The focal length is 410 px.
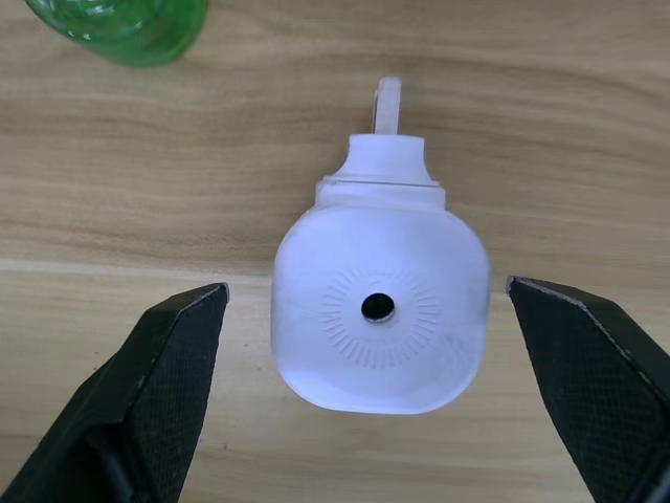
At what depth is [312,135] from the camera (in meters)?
0.121

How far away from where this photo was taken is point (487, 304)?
0.090 m

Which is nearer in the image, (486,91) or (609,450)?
(609,450)

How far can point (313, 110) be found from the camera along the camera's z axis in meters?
0.120

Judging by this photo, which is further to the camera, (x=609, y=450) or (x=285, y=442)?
(x=285, y=442)

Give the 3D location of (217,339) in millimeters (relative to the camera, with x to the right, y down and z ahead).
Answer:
(-27, 20, 94)

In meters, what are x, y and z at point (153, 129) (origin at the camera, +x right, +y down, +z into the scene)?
(-0.055, -0.037, 0.122)

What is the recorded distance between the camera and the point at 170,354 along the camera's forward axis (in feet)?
0.228

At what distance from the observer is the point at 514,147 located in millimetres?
121

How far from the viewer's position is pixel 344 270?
0.295 feet

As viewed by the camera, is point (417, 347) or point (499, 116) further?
point (499, 116)

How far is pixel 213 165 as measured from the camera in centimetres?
12.4

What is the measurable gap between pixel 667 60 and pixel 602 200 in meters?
0.044

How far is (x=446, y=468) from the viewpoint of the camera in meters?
0.142

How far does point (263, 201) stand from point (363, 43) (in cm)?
5.4

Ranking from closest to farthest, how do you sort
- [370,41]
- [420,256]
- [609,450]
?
[609,450]
[420,256]
[370,41]

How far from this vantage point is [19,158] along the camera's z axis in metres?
0.123

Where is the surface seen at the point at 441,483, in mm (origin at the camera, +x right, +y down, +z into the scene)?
(37, 81, 143)

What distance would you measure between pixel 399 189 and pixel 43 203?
0.365ft

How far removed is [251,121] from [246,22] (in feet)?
0.090

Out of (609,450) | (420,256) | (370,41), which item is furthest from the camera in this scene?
(370,41)

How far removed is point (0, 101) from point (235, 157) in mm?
71

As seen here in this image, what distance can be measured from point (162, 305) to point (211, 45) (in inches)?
3.13
